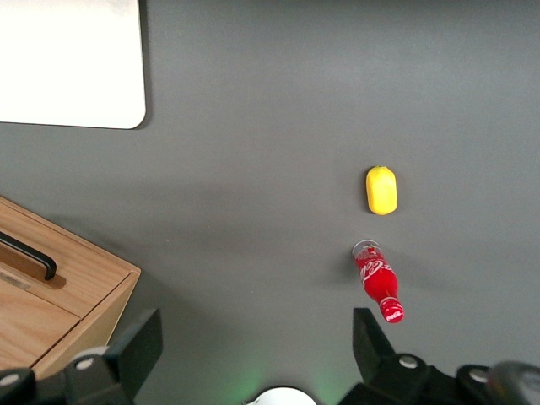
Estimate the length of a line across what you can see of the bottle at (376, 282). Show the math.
Real size ≈ 5.0 cm
Endpoints: (364, 289), (394, 274)
Size in the image = √((394 − 364)² + (289 − 274)²) = 34 px
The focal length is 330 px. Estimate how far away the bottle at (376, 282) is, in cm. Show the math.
Distance from the camera = focal length × real size ÷ size in the image = 330 × 5.0 ÷ 34 = 48.5 cm
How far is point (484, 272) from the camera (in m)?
0.596
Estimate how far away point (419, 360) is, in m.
0.094
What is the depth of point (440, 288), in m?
0.611
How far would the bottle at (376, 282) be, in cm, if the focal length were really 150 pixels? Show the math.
Distance from the camera = focal length × real size ÷ size in the image = 150 × 5.0 ÷ 34 = 22.1 cm
